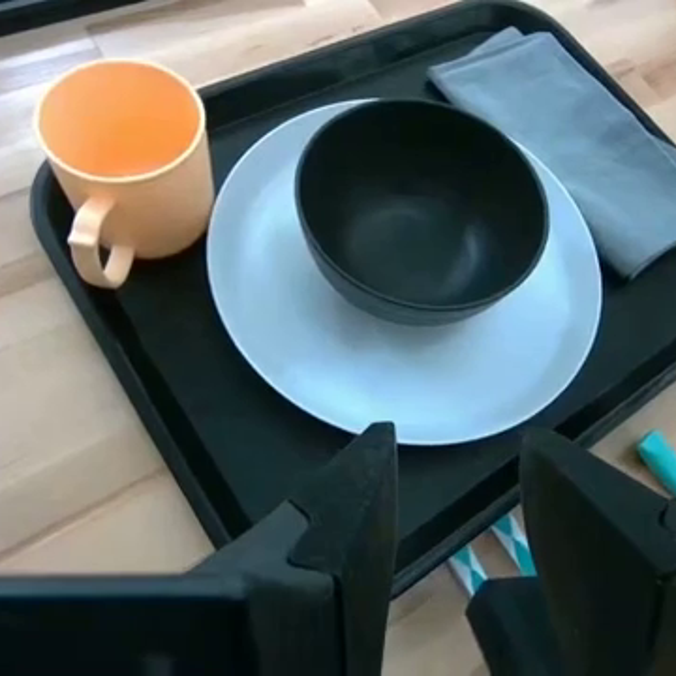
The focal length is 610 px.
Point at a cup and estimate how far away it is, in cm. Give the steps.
Pixel: (119, 119)
Edge pixels: (102, 61), (158, 255)
Apparent size = sqrt((158 - 102)^2 + (255 - 61)^2) = 202 px
True size ≈ 11.1 cm
Depth = focal length * true size / apparent size = 610 * 11.1 / 202 = 33.5 cm
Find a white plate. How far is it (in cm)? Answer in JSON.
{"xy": [460, 378], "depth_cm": 39.0}
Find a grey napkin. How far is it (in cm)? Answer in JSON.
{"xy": [648, 199], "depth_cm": 46.8}
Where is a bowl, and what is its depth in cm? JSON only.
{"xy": [419, 188], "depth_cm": 42.3}
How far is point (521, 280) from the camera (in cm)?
34.1
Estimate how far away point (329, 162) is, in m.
0.374
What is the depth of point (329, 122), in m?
0.363
